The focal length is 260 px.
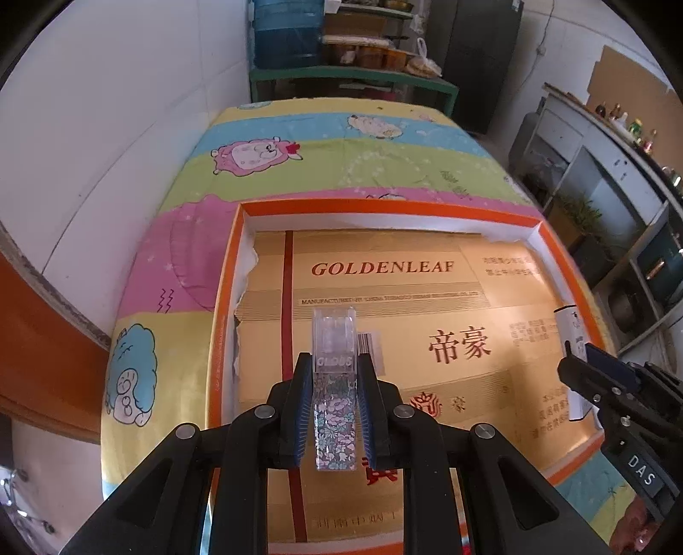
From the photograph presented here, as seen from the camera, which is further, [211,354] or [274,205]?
[274,205]

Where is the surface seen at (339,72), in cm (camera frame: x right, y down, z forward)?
(0.9, -78.5, 70.2)

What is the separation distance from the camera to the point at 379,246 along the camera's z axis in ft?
0.679

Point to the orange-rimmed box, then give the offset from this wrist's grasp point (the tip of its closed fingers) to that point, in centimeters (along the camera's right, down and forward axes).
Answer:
(221, 324), offset (-6.4, -1.7, 0.6)

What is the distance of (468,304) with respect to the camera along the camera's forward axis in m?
0.181

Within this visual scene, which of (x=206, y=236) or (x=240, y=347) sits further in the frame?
(x=206, y=236)

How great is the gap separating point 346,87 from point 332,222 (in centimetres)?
162.7

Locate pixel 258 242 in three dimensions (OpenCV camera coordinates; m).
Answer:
(-0.063, -0.040, 0.203)

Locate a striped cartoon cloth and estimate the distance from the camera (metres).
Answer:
(342,162), 0.285 metres

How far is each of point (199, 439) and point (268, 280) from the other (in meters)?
0.132

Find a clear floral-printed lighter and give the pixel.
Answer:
(334,362)

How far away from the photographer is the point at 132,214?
0.200m

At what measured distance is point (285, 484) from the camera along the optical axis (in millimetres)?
113

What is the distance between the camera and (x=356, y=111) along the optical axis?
403mm

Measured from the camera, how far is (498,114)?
1.555 meters

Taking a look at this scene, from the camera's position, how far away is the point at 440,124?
1.374 ft

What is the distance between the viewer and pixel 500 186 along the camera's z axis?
0.303 metres

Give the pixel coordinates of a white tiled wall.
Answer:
(107, 150)

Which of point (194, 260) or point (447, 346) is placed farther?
point (194, 260)

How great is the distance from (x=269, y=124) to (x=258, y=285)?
0.323 metres

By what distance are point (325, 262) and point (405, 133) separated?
0.308 m
